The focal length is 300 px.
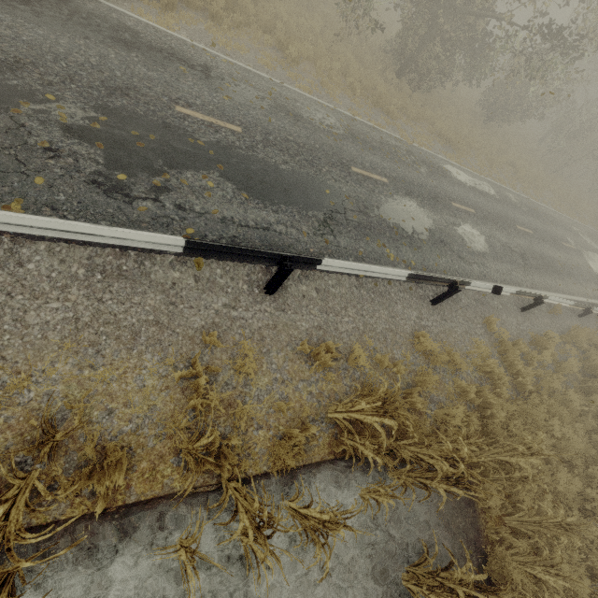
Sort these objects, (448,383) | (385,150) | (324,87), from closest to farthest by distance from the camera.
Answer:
1. (448,383)
2. (385,150)
3. (324,87)

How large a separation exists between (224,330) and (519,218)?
54.8 ft

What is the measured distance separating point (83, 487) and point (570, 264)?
68.3ft

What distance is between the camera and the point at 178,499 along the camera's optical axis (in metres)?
3.91

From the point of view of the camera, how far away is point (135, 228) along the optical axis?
4.99 metres

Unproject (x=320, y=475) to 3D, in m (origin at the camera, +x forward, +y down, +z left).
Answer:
(4.93, 2.90, -0.35)

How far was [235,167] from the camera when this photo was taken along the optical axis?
6.75 meters

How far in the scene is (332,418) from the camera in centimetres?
527

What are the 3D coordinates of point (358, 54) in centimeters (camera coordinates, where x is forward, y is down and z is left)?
(1581, -1292, -314)

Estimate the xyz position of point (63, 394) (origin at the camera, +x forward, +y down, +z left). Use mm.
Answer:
(3670, 1176, 2896)

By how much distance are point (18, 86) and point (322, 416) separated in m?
7.68

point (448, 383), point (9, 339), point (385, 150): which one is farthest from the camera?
point (385, 150)

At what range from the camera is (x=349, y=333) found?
251 inches

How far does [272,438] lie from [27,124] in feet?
21.0

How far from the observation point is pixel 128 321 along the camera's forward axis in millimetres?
4414

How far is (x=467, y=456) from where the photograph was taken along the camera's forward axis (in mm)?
4270

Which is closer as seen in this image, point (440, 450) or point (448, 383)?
point (440, 450)

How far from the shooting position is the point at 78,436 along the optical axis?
11.7 ft

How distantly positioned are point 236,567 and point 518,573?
15.8ft

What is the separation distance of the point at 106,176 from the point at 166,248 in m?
2.00

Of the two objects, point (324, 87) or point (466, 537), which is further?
point (324, 87)

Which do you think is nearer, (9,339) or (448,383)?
(9,339)

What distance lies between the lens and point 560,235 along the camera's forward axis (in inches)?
677
